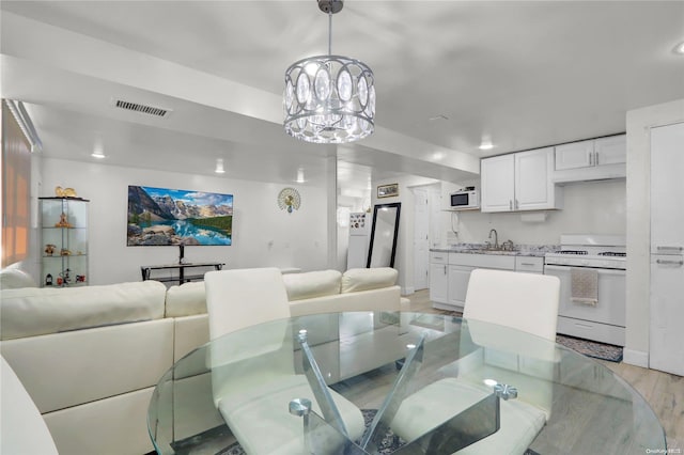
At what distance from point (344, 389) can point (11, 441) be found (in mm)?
1746

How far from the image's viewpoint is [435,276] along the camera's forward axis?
5.12 m

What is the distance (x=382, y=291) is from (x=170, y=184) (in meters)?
5.07

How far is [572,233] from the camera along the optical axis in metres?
4.32

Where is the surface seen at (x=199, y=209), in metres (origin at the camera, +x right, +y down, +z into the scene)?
(-2.79, -0.34, 6.40)

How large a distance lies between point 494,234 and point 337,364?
407 centimetres

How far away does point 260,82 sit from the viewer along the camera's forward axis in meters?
2.57

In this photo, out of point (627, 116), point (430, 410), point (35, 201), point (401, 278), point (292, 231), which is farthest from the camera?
point (292, 231)

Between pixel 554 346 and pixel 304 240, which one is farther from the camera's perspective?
pixel 304 240

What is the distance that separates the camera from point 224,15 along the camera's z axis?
5.85ft

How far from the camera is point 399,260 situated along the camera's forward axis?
253 inches

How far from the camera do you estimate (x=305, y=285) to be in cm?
229

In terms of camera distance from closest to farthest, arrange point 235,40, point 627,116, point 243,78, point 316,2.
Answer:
1. point 316,2
2. point 235,40
3. point 243,78
4. point 627,116

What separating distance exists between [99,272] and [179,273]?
1.18 metres

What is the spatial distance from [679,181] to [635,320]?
1.28 m

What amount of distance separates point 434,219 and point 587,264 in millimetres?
3391

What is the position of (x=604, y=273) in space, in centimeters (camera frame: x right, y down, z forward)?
(279, 49, 348)

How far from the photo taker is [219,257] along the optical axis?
6672mm

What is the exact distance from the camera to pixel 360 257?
7180 millimetres

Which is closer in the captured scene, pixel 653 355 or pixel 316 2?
pixel 316 2

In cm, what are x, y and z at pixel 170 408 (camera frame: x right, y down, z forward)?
(-61, 64, 116)

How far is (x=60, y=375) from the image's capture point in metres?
1.44

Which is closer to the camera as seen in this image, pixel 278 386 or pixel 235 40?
pixel 278 386
